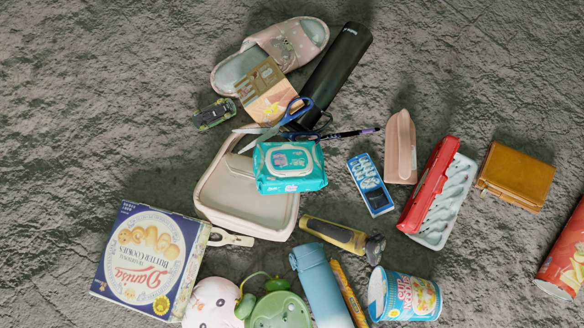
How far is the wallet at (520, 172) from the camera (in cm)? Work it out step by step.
Edge pixels: (481, 166), (548, 191)
True size across the view ≈ 14.0 cm
Size in the image = √((548 - 481)² + (191 - 166)²) = 72 px
Focal length ≈ 420 px
Distance from the camera = focal length × true size / size in the image = 420 × 14.0 / 72 = 81.7 cm
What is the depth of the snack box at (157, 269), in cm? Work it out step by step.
Edge pixels: (168, 211), (133, 310)
True size across the view ≈ 19.1 cm
Size in the image = √((168 - 133)² + (310 - 211)²) = 105 px
Distance from the camera = focal length × true size / size in the image = 420 × 19.1 / 105 = 76.4 cm
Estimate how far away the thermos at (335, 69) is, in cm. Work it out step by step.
Edge pixels: (363, 25), (294, 128)
True size across the view ≈ 25.1 cm
Size in the image = √((363 - 294)² + (128 - 25)²) = 124 px
Distance from the camera = focal length × true size / size in the image = 420 × 25.1 / 124 = 85.0 cm
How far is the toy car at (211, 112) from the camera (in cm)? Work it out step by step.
Edge pixels: (193, 124), (234, 103)
True size across the view ≈ 9.3 cm
Size in the image = √((234 - 193)² + (124 - 103)²) = 46 px
Distance from the camera = focal length × true size / size in the image = 420 × 9.3 / 46 = 84.9 cm
